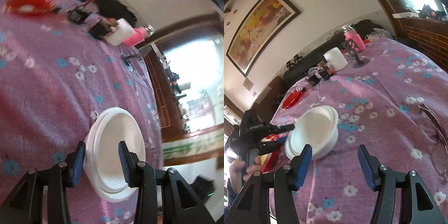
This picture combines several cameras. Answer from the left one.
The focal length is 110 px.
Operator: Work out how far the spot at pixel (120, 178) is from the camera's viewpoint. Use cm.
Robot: approx. 15.0 cm
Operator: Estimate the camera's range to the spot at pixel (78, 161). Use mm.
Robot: approx. 83 mm
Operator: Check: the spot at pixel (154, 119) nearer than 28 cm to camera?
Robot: no
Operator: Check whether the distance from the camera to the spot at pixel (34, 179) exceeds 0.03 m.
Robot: yes
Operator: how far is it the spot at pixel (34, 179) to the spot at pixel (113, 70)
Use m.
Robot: approx. 0.312 m
